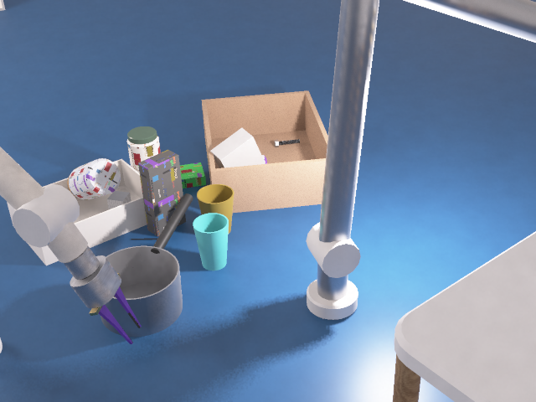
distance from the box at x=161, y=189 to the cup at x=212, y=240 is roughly 0.20 m
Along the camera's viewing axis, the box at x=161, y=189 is 1.67 m out.
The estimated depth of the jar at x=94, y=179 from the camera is 1.68 m.
